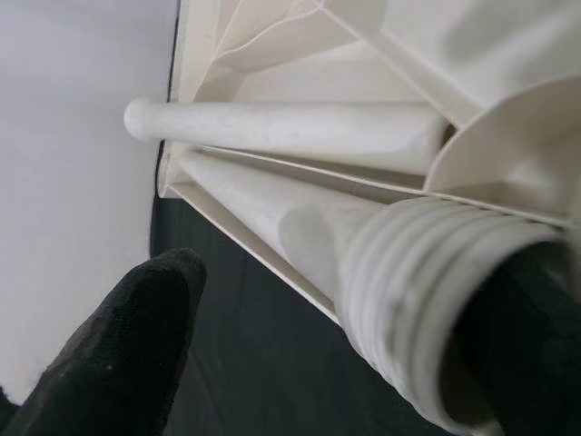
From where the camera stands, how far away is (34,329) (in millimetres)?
649

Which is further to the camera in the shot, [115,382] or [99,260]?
[99,260]

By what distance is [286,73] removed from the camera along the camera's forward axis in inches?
10.02

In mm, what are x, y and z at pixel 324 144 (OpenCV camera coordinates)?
(12, -32, 155)

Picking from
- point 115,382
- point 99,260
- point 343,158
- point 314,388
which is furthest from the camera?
point 99,260

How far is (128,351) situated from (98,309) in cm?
1.2

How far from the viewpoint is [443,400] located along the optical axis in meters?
0.07

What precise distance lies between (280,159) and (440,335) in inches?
5.23

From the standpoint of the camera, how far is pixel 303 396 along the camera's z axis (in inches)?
9.62

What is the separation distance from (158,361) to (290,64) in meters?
0.23

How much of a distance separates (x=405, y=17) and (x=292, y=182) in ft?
0.28

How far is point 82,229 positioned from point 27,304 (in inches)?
6.26

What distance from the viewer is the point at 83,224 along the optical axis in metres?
0.65

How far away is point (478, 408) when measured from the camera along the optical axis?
7.3 centimetres

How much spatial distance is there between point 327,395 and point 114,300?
0.18 meters

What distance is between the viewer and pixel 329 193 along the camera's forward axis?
140 mm

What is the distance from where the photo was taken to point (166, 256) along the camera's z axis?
0.309 feet

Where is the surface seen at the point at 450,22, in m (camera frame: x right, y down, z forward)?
(0.059, -0.076, 0.139)

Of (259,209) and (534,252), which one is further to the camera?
(259,209)

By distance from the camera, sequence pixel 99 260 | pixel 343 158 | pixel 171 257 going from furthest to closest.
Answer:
pixel 99 260, pixel 343 158, pixel 171 257

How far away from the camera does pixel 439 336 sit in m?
0.07

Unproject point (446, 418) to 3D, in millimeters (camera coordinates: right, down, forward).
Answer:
(30, 39, 73)

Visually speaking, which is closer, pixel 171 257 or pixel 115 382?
pixel 115 382
